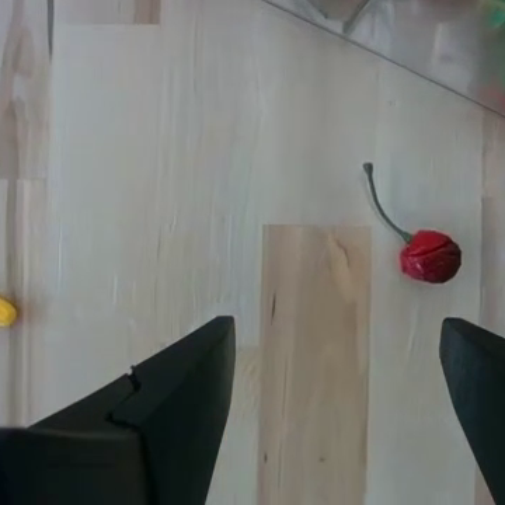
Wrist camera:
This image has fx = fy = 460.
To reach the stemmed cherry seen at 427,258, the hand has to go right.
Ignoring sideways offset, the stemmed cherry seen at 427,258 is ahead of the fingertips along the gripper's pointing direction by 6cm.
